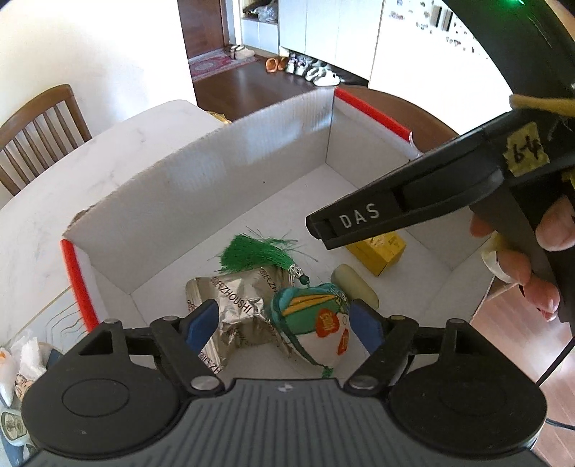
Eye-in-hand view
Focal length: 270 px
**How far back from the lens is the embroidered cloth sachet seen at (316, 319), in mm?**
168 millimetres

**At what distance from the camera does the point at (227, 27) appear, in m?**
2.178 metres

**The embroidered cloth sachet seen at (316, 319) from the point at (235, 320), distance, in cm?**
5.8 centimetres

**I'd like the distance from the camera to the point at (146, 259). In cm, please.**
22.3 centimetres

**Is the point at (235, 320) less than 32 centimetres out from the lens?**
yes

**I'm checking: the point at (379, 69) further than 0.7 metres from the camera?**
yes

